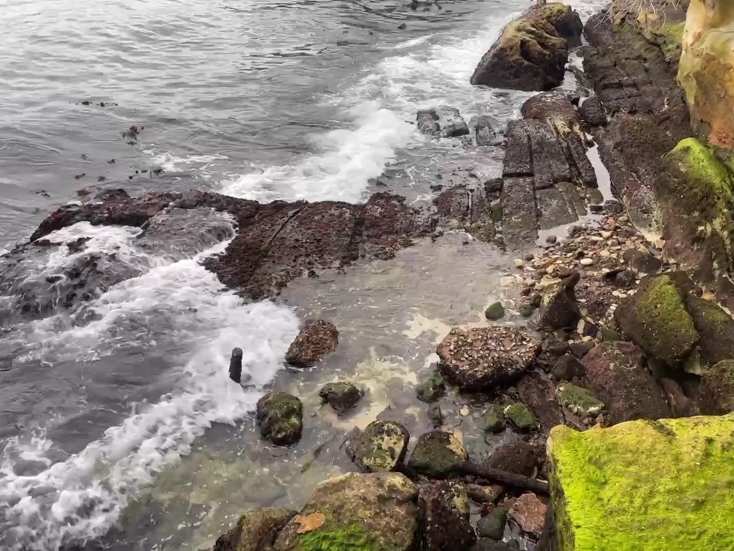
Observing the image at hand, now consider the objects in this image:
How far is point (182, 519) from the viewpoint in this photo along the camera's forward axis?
7354 mm

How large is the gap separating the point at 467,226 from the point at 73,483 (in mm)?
9267

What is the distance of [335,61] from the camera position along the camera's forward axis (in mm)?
25351

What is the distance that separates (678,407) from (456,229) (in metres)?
6.48

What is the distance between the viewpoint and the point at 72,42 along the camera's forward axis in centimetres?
2609

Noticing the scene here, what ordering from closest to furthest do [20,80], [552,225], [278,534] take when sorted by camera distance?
[278,534], [552,225], [20,80]

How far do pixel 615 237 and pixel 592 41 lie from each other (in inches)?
670

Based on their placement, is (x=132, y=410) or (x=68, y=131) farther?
(x=68, y=131)

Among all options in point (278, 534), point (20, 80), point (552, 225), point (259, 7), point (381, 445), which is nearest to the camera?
point (278, 534)

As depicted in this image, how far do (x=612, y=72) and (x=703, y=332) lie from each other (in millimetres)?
15074

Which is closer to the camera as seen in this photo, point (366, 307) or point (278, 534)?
point (278, 534)

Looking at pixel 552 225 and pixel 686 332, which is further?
pixel 552 225

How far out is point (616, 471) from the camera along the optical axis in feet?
16.2

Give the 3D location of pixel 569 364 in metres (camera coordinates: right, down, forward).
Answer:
(3.12, 1.37, 8.95)

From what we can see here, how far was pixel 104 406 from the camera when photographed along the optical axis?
909 cm

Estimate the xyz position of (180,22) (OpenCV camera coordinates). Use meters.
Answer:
(-9.44, -12.79, 29.42)

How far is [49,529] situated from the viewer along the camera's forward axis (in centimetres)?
728

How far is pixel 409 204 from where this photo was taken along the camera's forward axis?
14.4 metres

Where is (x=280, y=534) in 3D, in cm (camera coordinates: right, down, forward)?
(-90, 269, 602)

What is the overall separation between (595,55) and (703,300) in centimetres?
1680

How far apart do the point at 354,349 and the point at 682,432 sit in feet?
18.5

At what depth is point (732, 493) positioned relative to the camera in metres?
4.69

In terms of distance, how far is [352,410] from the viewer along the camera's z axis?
877 centimetres
